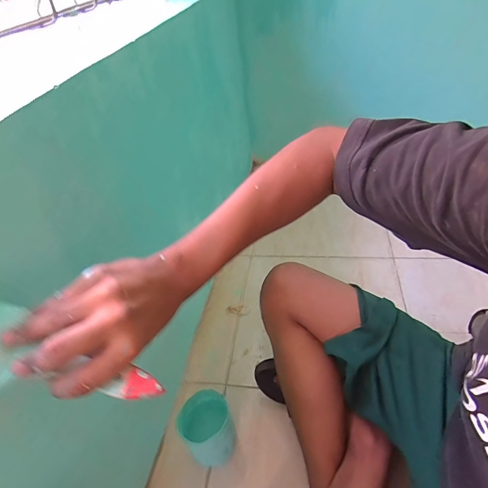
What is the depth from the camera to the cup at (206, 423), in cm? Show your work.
Edges: (207, 389), (207, 467)
Real size across the line of sight ≈ 13.8 cm
Apparent size = 467 - 389 = 78 px
Focal length ≈ 350 px
Distance from the camera = focal length · real size / apparent size = 350 · 13.8 / 78 = 61.9 cm
